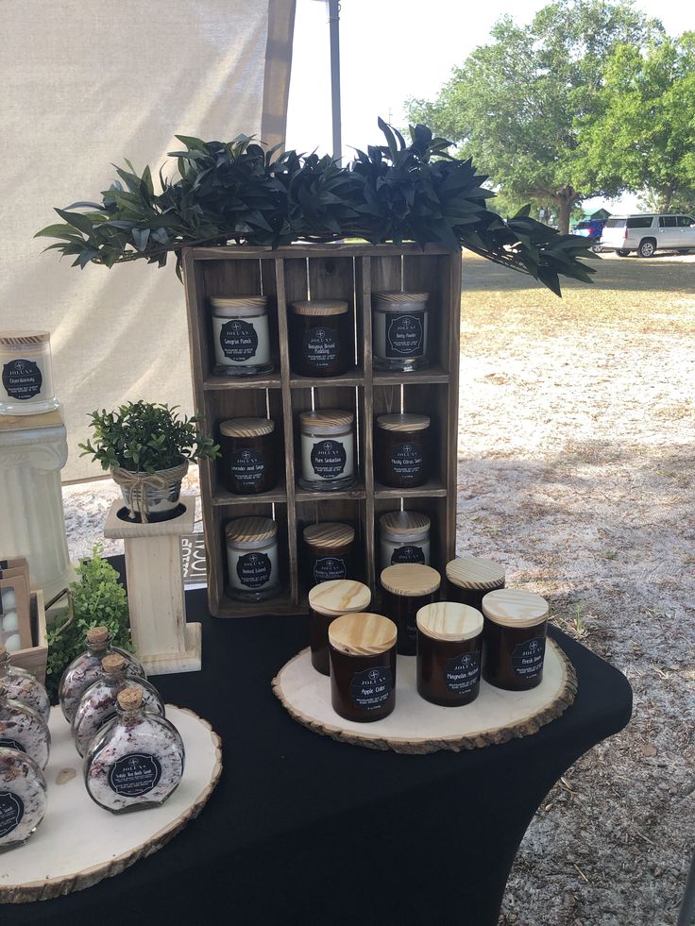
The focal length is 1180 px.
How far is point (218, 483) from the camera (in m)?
1.450
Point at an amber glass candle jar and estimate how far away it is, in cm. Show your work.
Location: (363, 666)
Opposite edges: (362, 614), (364, 722)
Size in the image = √((364 - 362)² + (722 - 614)²) = 108 px
True size ≈ 11.1 cm
Distance = focal length × true size / size in the image = 1180 × 11.1 / 108 = 121.3 cm
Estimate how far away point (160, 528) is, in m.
1.301
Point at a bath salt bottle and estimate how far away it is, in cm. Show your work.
Location: (133, 758)
Opposite edges: (120, 813), (142, 688)
Size in the image = √((142 - 120)² + (813 - 688)²) = 127 px
True size ≈ 11.6 cm
Distance = focal length × true size / size in the image = 1180 × 11.6 / 127 = 107.8 cm
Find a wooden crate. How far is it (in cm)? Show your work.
Location: (336, 392)
Opposite edges: (305, 610), (339, 244)
Size in the image = √((339 - 305)² + (610 - 244)²) = 368 px
True size ≈ 44.9 cm
Distance = focal length × true size / size in the image = 1180 × 44.9 / 368 = 144.0 cm
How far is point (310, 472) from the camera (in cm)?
142.8
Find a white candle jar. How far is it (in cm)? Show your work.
Location: (252, 558)
Opposite edges: (250, 517), (254, 600)
Size in the image = √((254 - 250)² + (600 - 517)²) = 83 px
True size ≈ 10.3 cm
Distance = focal length × true size / size in the image = 1180 × 10.3 / 83 = 146.4 cm
